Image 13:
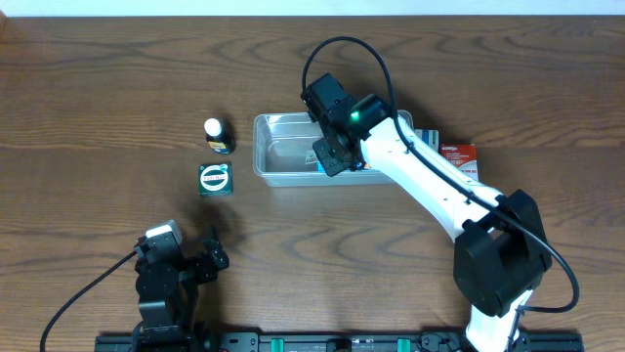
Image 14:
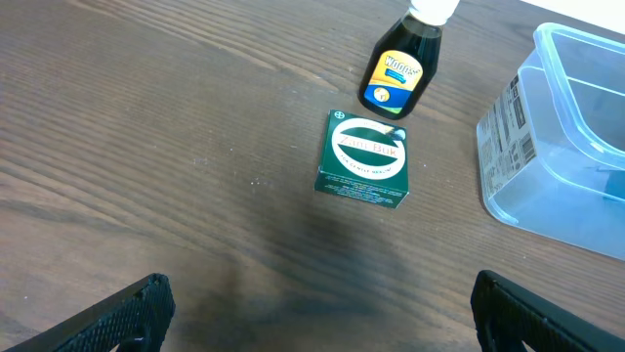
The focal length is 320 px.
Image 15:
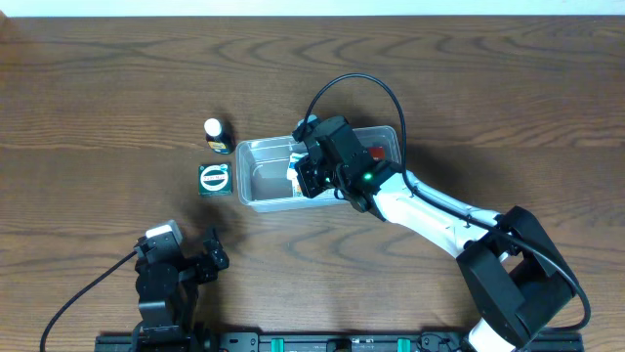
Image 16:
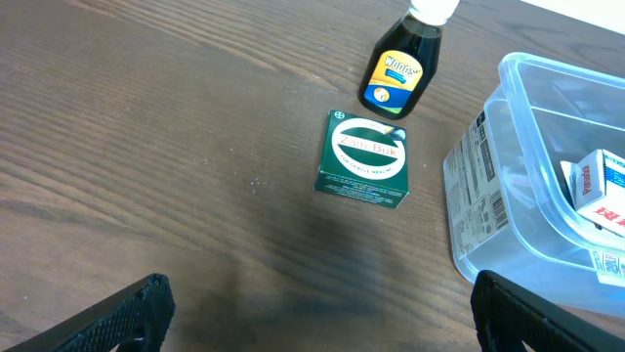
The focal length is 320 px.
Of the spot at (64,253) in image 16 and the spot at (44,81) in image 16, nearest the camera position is the spot at (64,253) in image 16.
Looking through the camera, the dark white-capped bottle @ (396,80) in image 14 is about 25.9 centimeters away.
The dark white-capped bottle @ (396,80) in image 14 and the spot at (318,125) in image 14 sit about 7.5 centimeters from each other.
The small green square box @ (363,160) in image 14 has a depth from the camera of 22.6 centimeters.
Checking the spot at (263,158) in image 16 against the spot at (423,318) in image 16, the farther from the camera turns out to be the spot at (263,158) in image 16.
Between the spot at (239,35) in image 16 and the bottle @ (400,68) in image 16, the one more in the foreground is the bottle @ (400,68) in image 16.
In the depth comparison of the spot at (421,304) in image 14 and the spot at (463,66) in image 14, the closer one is the spot at (421,304) in image 14.
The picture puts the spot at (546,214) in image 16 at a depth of 14.2 centimeters.
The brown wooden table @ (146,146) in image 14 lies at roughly 22.9 centimeters from the camera.
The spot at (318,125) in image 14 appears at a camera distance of 27.0 centimeters.
